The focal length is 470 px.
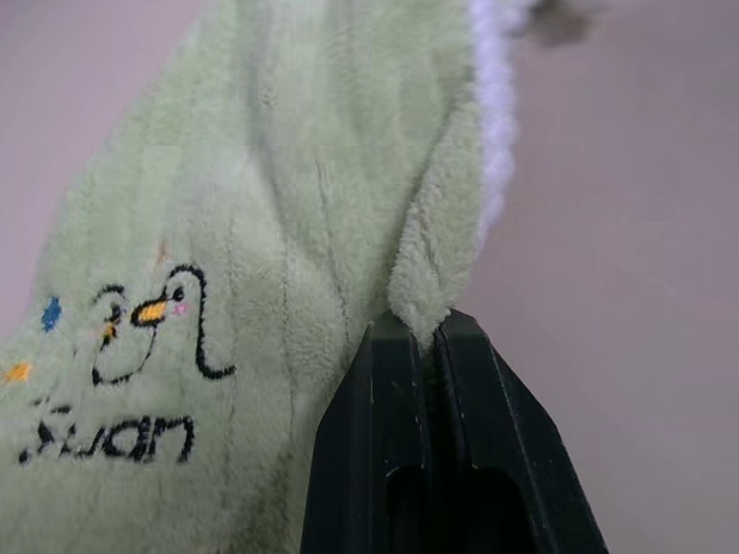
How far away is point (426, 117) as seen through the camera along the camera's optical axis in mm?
103

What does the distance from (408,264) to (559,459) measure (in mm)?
40

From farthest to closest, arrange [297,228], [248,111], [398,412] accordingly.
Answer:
1. [248,111]
2. [297,228]
3. [398,412]

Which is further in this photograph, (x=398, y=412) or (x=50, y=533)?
(x=50, y=533)

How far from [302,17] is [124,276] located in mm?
95

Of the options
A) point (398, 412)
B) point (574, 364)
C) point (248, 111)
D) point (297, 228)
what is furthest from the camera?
point (248, 111)

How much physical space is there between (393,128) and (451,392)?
0.06 metres

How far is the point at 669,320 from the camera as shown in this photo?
0.09 meters

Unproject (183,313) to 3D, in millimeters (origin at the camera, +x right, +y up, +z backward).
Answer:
(-47, -9, -120)

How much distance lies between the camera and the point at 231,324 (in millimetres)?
110

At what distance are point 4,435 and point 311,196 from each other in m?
0.10

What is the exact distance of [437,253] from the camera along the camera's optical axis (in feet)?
0.28

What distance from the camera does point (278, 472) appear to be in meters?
0.09

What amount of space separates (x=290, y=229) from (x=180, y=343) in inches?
1.54

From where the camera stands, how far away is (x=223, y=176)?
137 millimetres

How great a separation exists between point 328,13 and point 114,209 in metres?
0.09

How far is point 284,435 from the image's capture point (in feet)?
0.31

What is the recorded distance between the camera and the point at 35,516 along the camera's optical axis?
10.8 centimetres

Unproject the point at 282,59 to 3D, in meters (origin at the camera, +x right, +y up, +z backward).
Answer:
(-0.026, 0.066, -0.142)

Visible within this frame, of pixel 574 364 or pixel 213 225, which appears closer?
pixel 574 364

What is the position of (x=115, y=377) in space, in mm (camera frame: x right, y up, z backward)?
(-65, -26, -120)

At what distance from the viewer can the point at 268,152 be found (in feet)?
0.42

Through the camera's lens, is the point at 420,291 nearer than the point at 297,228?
Yes
